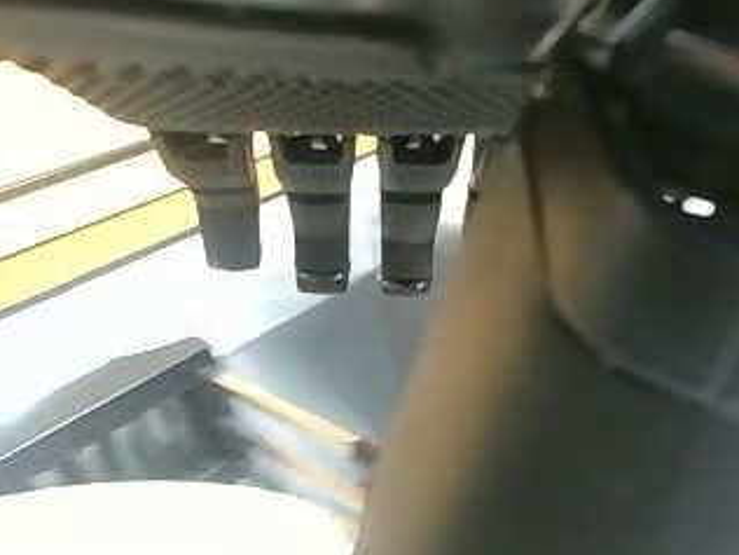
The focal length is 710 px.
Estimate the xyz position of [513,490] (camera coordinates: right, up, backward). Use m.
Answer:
(0.013, -0.019, -0.063)

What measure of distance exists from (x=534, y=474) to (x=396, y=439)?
0.02 m

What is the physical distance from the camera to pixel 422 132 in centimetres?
8.0

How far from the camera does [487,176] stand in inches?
2.68

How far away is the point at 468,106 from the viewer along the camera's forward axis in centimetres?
7.1

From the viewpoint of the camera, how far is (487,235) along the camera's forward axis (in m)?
0.07

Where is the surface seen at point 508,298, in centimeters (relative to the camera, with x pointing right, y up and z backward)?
(1.2, -0.2, -6.2)

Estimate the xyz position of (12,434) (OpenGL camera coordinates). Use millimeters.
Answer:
(-178, -79, -361)

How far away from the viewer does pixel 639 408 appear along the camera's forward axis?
56 mm

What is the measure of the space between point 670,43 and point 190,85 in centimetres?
4.4

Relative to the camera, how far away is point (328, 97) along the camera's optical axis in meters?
0.07

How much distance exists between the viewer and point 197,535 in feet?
1.06

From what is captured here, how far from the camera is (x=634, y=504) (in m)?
0.06

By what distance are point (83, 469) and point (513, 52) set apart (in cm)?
37.5

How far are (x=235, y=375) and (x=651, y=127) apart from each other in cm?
39.8

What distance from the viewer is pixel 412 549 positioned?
2.85 inches
